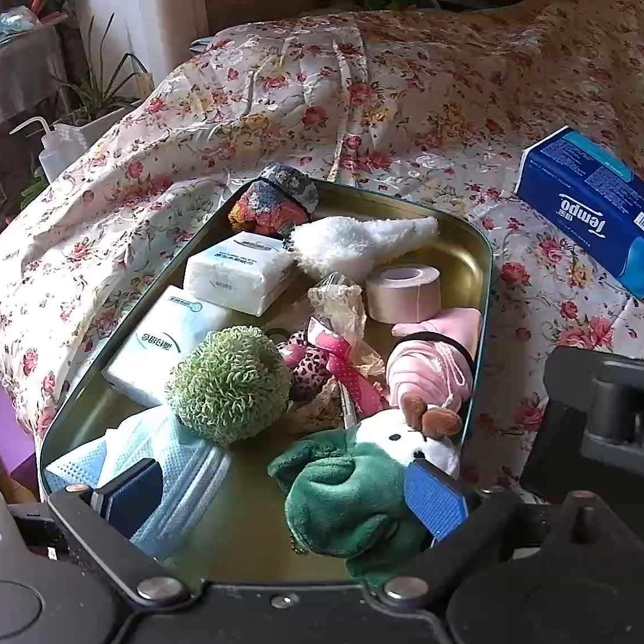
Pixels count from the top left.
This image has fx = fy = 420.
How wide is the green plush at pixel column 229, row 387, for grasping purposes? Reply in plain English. To fit around the green plush at pixel column 229, row 387, the fingers should spread 5.7 centimeters.
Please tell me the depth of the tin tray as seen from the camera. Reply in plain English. From the viewpoint of this photo, the tin tray is 20.5 centimeters away.
